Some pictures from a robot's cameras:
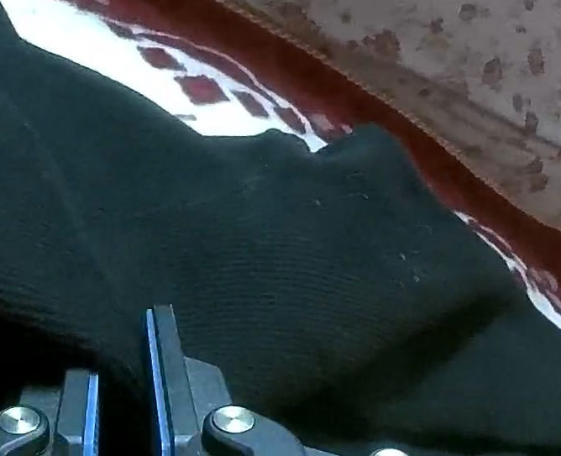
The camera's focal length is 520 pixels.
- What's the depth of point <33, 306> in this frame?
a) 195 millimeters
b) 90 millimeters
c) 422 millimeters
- b
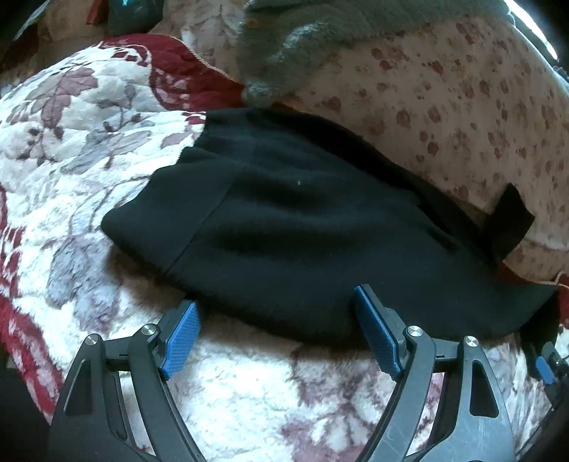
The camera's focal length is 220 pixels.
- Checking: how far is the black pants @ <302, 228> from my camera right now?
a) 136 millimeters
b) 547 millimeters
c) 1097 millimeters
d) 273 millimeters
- a
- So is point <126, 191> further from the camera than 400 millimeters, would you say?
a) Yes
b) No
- b
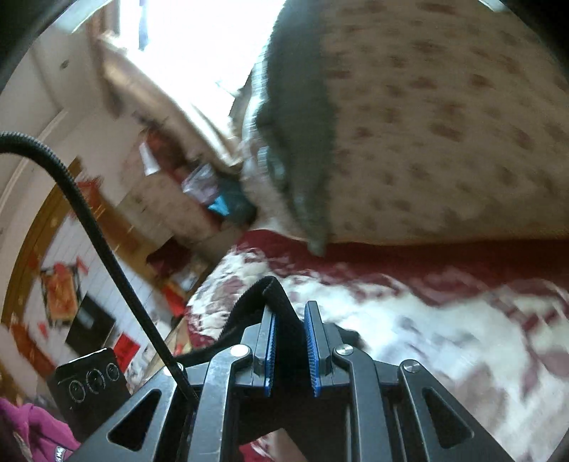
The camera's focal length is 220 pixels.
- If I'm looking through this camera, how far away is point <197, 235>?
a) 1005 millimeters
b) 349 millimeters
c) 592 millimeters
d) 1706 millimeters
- d
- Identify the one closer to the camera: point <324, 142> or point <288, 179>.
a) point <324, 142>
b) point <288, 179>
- a
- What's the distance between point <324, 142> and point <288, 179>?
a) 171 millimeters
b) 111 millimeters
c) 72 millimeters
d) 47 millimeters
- a
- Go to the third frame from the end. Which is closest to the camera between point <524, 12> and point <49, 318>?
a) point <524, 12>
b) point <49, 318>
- b
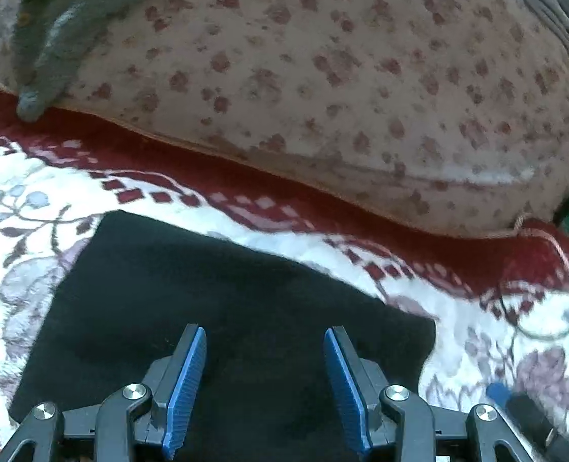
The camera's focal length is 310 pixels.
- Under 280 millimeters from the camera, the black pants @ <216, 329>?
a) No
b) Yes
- b
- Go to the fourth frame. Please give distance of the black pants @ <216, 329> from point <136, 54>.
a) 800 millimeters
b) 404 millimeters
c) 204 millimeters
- b
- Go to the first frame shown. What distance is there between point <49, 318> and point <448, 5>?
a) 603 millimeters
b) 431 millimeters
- b
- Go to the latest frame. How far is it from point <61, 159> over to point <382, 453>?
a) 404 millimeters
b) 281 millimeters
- a
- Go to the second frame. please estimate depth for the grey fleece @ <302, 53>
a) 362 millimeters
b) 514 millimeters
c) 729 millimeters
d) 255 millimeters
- d
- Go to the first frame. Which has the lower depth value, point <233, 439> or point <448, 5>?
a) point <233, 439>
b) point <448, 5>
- a
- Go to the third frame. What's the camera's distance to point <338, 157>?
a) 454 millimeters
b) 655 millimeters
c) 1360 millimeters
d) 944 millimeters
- a
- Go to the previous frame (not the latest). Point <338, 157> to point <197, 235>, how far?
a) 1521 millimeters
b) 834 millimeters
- a
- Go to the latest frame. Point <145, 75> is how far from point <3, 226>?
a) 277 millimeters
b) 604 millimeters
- a
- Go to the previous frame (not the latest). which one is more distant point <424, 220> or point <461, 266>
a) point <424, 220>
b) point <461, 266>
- a
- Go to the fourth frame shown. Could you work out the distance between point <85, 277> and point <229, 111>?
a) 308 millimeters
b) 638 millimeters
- a
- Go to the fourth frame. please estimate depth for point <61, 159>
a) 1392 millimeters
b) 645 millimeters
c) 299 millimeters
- c
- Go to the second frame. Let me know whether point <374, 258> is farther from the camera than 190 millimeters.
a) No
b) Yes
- a
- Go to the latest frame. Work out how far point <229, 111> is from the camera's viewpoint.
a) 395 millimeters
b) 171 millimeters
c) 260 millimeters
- a
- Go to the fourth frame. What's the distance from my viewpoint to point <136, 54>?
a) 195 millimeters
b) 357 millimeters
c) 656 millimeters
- b
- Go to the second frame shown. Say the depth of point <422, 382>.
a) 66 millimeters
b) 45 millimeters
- b
